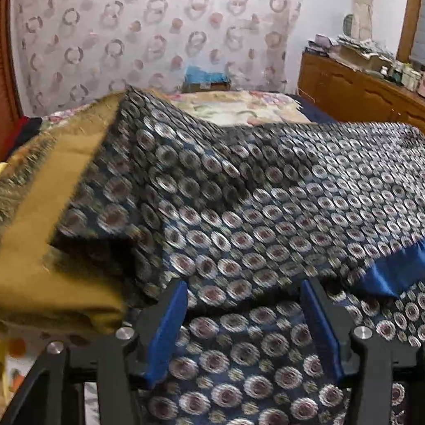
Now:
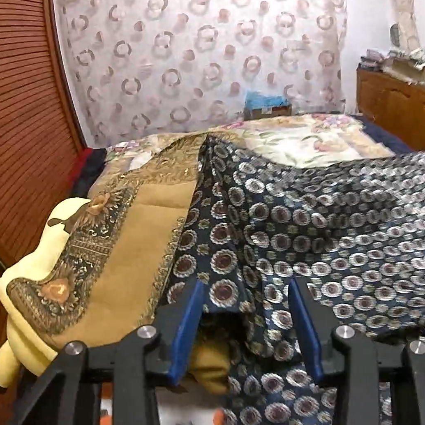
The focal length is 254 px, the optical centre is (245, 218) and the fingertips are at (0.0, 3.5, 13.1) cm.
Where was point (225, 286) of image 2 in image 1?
[115, 211]
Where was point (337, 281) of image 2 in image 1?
[248, 232]
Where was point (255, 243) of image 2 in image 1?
[160, 186]
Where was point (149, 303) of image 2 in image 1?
[50, 241]
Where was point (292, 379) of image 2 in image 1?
[197, 330]
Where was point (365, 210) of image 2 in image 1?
[284, 166]
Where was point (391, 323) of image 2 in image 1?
[306, 270]
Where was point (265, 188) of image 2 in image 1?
[177, 135]
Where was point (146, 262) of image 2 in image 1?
[54, 206]
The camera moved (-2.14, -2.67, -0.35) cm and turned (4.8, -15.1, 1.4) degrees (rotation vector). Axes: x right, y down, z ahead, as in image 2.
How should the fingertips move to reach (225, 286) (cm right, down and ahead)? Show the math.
Same point in image 1: (115, 211)
Lens distortion: large, but it has little effect on this depth
Without the rotation = (115, 211) rotated by (-4.8, 15.1, -1.4) degrees = (191, 234)
Shift in y = 234 − 286 = -52 px
Pixels from centre = 234 − 218 = 16 px
Depth = (focal length × move down − pixels from centre × move ahead) ÷ shift = (254 × (-2.67) − 16 × (-0.35)) ÷ (-52) = (-678.18 − (-5.6)) ÷ (-52) = -672.58 ÷ (-52) = 12.9 cm
Right of the camera ≈ -1.1 cm
Down from the camera ≈ 3.6 cm
From the fingertips = (right, down, depth) − fingertips = (-1.1, 3.6, 12.9) − (0.0, 3.5, 13.1) = (-1.1, 0.1, -0.2) cm
If I closed now, would that point be between the fingertips? yes
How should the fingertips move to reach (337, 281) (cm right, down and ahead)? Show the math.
Same point in image 1: (248, 232)
Lens distortion: too large to triangulate
Depth by eye ≈ 20.9 cm
Right of the camera ≈ 8.1 cm
Down from the camera ≈ 5.6 cm
From the fingertips = (right, down, depth) − fingertips = (8.1, 5.6, 20.9) − (0.0, 3.5, 13.1) = (8.1, 2.1, 7.8) cm
If I closed now, would that point be between the fingertips? no
